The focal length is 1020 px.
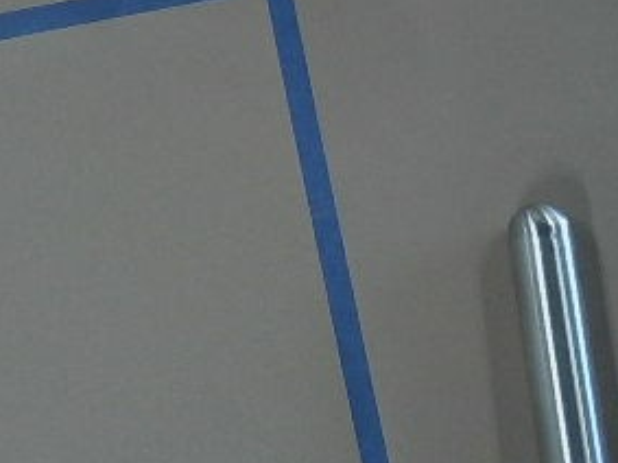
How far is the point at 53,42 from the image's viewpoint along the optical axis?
1.259ft

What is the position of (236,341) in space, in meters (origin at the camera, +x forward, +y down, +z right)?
(0.382, 0.041, -0.026)

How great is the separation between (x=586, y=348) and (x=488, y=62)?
0.113 metres

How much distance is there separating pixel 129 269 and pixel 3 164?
0.061 m

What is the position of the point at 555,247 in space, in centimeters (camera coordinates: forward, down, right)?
(37.0, 0.6, 9.1)

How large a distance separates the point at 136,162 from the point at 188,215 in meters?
0.028

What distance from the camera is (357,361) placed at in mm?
381

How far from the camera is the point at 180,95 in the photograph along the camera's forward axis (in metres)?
0.383

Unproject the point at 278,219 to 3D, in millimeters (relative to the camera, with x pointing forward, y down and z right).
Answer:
(382, -5, -11)

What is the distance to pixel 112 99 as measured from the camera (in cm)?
38.3

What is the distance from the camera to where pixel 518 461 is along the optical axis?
14.97 inches

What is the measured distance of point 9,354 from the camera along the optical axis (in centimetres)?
38.5

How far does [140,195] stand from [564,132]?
0.161 metres

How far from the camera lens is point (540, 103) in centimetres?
37.9

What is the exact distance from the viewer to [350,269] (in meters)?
0.381

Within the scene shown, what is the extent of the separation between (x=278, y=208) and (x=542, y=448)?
13.2 centimetres

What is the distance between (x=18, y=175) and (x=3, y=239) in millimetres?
24

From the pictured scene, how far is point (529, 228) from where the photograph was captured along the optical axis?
1.221ft
